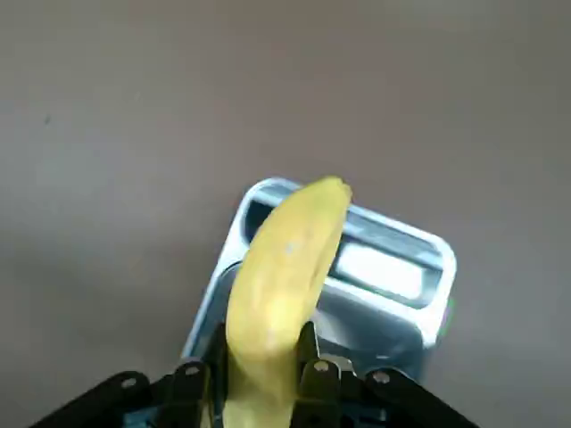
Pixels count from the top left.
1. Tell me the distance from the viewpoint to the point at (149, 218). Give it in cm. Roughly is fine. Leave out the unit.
26
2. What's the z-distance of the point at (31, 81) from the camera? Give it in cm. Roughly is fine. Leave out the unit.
28
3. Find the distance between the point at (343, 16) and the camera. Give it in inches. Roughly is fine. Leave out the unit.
12
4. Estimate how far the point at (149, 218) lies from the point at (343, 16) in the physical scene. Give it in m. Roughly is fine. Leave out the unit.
0.24
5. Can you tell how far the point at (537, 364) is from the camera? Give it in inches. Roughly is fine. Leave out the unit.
10
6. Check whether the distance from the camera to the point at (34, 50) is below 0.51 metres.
Yes
